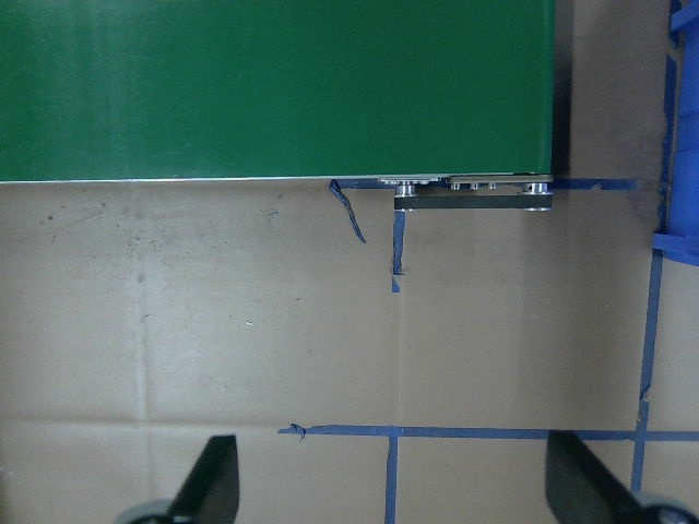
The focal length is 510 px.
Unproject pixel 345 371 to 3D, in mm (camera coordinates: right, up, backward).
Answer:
(-6, -106, -491)

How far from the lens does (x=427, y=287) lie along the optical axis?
0.478 meters

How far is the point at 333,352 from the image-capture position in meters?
0.489

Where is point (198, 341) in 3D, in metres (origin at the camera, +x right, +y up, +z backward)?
(-0.148, -0.077, -0.491)

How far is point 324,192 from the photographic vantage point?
470 millimetres

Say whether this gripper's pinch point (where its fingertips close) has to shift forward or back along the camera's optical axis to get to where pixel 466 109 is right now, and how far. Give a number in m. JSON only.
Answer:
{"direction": "forward", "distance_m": 0.228}

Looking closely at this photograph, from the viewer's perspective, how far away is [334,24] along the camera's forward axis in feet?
1.261

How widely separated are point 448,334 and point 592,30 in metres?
0.300

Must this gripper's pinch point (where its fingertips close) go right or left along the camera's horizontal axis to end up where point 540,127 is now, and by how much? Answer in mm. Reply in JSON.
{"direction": "right", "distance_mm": 132}

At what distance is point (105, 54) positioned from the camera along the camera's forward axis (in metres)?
0.393

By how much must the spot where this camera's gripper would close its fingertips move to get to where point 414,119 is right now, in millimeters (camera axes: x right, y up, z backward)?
(36, 167, -230)

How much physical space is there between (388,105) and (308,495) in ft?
1.245

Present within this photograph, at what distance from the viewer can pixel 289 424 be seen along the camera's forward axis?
49.9cm

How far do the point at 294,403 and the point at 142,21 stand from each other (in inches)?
14.03

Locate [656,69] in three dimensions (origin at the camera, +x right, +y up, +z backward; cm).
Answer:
(27.0, 17.1, -44.7)

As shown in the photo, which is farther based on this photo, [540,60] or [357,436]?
[357,436]

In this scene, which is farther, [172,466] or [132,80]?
[172,466]

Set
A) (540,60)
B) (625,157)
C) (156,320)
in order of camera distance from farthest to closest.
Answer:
(156,320), (625,157), (540,60)

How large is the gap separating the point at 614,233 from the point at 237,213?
1.143ft

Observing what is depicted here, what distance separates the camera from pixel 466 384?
0.488 metres

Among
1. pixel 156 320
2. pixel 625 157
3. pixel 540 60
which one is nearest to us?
pixel 540 60

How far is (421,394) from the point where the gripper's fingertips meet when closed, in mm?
343

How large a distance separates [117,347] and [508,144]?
403 mm

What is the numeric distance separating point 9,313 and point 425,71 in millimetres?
449

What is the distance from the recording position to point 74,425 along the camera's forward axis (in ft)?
1.660

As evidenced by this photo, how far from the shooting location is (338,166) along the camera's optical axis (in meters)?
0.395
